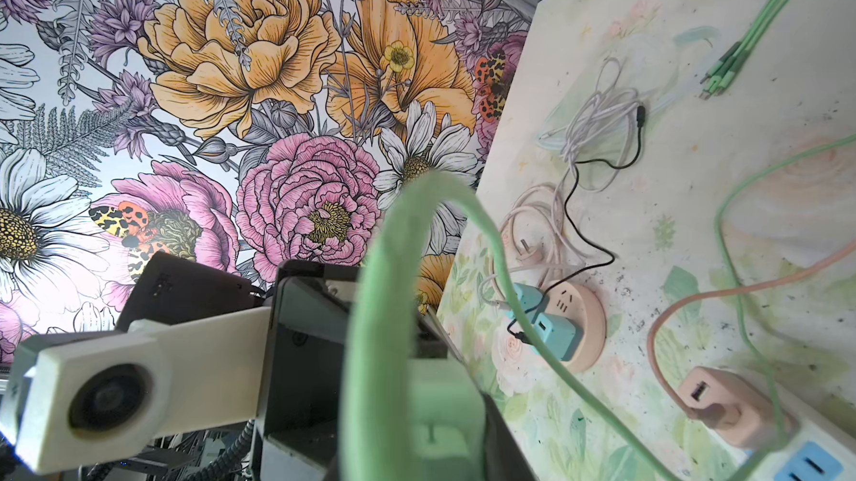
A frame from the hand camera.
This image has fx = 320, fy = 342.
**If a depth cutoff kept only the closer of the teal charger at (544, 323) and the pink charger at (718, 398), would the teal charger at (544, 323) be cut out?
A. no B. yes**
B

**In a depth map coloured red for near and blue for far, would the teal charger at (544, 323) be redder than the pink charger at (718, 398)?
A. yes B. no**
B

**As the camera sees it, on which side, right or left, is the pink charger at (718, 398) free to be touched without a sideways swipe also catching the teal charger at (544, 323)?
A. left B. right**
B

